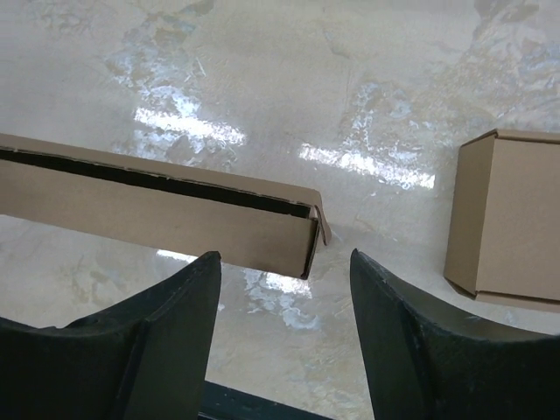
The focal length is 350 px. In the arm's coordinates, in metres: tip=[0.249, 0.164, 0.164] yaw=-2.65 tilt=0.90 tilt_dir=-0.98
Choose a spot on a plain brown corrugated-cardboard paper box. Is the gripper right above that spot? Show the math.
Plain brown corrugated-cardboard paper box: pixel (502, 260)
Where the gripper would land: (307, 239)
Offset right in the image ~ 0.132 m
Offset up in the image ~ -0.010 m
Image right, in the arm's axes = (cos(yaw), sin(yaw)) = (cos(-2.65), sin(-2.65)) = (-0.882, -0.472)
Image up, in the arm's axes = (-sin(yaw), cos(yaw)) = (0.472, -0.882)
Move = offset right * image right + offset up * image up = 0.132 * (-0.882, -0.472) + (-0.010) * (0.472, -0.882) = (-0.121, -0.053) m
Goal = tip + move = (0.249, 0.164) + (-0.121, -0.053) = (0.128, 0.111) m
Length of the move = sqrt((-0.121)**2 + (-0.053)**2) = 0.132 m
Lined up (within 0.02 m)? 0.132 >= 0.02, so no
